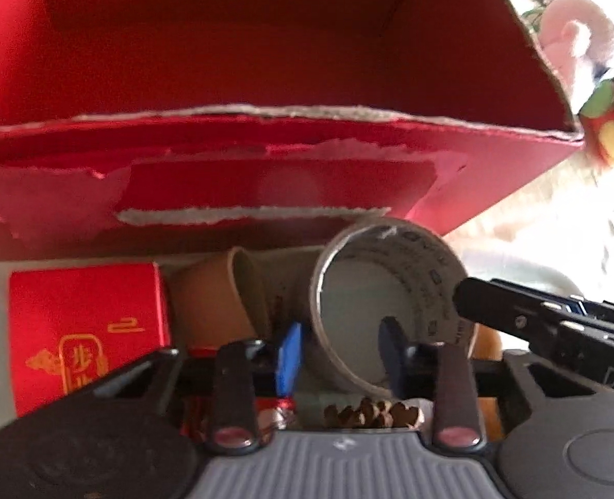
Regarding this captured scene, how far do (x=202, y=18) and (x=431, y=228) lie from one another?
0.233 m

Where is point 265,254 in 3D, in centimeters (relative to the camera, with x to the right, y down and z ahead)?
(-2.3, 0.3, 21.4)

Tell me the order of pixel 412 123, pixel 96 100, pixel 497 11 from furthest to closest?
pixel 96 100 → pixel 497 11 → pixel 412 123

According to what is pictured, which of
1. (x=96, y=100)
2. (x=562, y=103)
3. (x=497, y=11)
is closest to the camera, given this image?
(x=562, y=103)

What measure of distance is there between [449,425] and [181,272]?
0.156 meters

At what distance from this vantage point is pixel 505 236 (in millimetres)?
261

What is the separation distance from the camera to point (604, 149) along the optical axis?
0.997 ft

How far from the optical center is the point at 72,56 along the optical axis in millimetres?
225

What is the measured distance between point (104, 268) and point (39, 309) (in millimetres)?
39

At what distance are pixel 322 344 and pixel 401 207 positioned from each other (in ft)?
0.241

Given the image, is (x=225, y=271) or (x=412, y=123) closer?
(x=412, y=123)

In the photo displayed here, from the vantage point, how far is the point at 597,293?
268 mm

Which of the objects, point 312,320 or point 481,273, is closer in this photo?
point 312,320

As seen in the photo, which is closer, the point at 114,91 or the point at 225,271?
the point at 225,271

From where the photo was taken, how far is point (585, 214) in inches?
11.43

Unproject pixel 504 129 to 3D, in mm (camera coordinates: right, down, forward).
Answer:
(69, -42, 117)

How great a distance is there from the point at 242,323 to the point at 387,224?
8.0 cm

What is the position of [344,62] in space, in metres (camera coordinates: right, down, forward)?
(0.026, -0.145, 0.272)

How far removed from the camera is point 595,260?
27.8 centimetres

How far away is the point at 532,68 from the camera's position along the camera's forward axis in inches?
5.73

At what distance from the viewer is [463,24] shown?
7.48 inches

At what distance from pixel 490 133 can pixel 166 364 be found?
0.400 ft

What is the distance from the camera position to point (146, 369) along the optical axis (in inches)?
3.56
